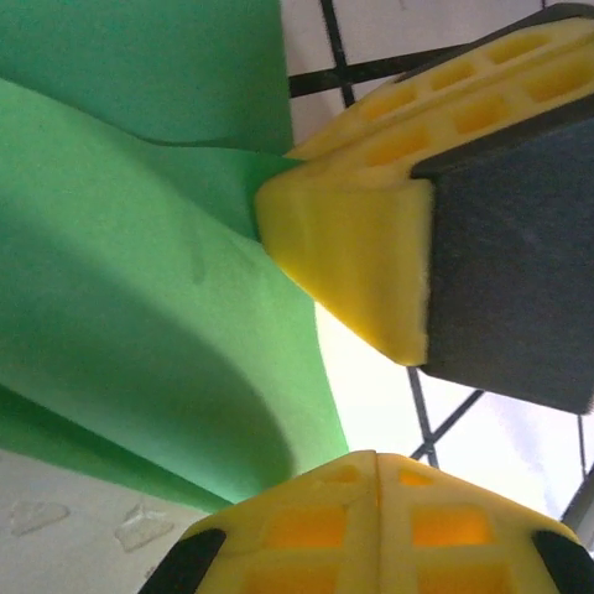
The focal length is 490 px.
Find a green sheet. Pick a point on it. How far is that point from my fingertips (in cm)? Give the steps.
Where the fingertips would meet: at (371, 478), depth: about 9.4 cm
Green sheet: at (175, 71), depth: about 8.0 cm
Ahead = object depth - fingertip depth = 8.0 - 9.4 = -1.4 cm
Right of the fingertips: about -3.2 cm
Down from the fingertips: about -7.2 cm
Total distance = sqrt(ahead^2 + right^2 + down^2) = sqrt((-1.4)^2 + (-3.2)^2 + (-7.2)^2) = 8.0 cm
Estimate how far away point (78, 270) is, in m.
0.073
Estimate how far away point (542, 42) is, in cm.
8.2
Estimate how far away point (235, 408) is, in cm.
9.4
